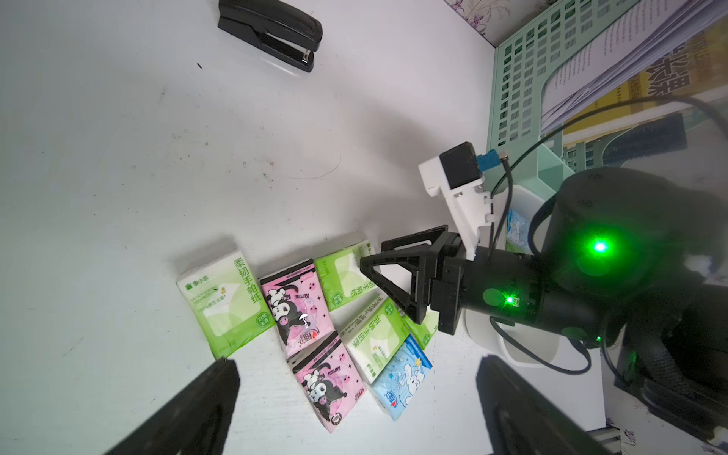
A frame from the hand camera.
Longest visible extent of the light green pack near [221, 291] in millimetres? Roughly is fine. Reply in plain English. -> 72 millimetres.
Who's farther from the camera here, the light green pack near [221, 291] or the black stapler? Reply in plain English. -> My answer is the black stapler.
